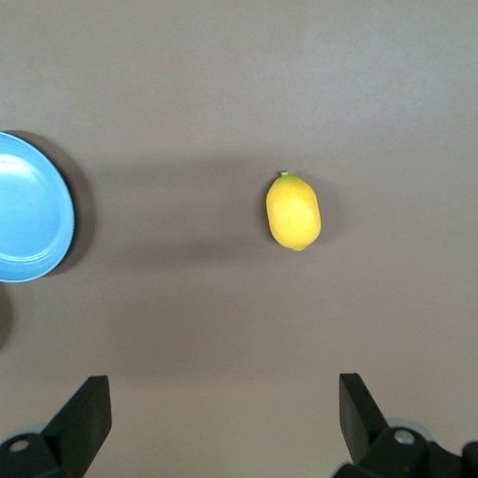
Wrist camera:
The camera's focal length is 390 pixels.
(1) gap between jaw tips and the lemon at (x=292, y=205) in millimetres? Tell me briefly.
Solution: 286 mm, roughly.
